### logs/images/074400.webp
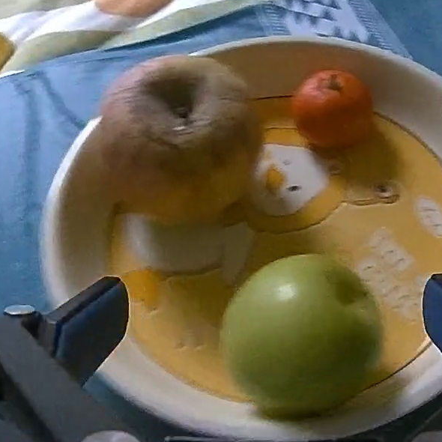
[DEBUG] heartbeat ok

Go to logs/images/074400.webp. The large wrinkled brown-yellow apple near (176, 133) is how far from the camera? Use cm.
21.1

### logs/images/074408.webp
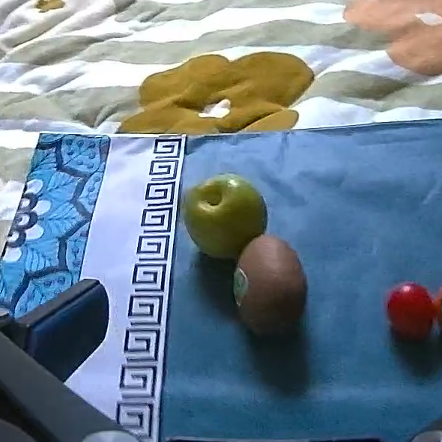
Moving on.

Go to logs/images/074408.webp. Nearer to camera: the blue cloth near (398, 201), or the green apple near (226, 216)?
green apple

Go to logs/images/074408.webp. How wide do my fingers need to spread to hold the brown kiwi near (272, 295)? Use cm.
4.2

